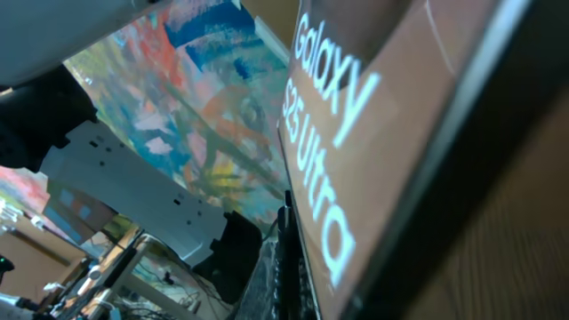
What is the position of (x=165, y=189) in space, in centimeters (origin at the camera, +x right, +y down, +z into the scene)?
(-13.2, 3.6, 32.8)

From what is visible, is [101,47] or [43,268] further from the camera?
[43,268]

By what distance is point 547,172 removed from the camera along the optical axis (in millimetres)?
297

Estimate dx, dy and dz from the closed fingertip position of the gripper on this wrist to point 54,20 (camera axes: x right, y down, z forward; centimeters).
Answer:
(-16.4, -13.4, 11.2)

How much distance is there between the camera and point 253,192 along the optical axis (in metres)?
1.267

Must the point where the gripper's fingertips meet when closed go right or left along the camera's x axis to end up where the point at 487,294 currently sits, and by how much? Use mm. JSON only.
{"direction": "right", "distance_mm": 188}

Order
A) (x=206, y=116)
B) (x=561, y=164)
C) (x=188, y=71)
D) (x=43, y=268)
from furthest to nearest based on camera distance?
(x=43, y=268) > (x=206, y=116) > (x=188, y=71) > (x=561, y=164)

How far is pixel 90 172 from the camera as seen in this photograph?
292 millimetres

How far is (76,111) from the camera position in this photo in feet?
0.992

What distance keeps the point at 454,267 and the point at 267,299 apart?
1.008ft

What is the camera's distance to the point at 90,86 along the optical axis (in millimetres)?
1133

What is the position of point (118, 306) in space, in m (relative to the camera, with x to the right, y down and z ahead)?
(-0.673, 0.610, 1.178)

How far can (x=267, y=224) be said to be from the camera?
4.592 feet

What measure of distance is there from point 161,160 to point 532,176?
4.280 ft

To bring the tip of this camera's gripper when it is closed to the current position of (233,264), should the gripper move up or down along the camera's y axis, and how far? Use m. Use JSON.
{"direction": "down", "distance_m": 0.095}

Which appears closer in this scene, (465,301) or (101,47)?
(465,301)

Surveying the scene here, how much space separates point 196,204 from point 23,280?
384.0 cm

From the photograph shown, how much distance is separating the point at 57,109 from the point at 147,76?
31.20 inches

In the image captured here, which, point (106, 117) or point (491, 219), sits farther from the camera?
point (106, 117)

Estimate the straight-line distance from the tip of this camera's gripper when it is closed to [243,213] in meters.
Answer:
1.349

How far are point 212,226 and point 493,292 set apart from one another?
29.2 cm

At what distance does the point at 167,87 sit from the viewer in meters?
1.011

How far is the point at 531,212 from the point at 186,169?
123.4 centimetres

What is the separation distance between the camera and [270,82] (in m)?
0.865

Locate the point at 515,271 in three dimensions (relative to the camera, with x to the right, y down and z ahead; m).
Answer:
(0.211, 0.102, 0.258)

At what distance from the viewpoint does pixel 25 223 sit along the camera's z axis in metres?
2.868

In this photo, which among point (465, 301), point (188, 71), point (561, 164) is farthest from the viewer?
point (188, 71)
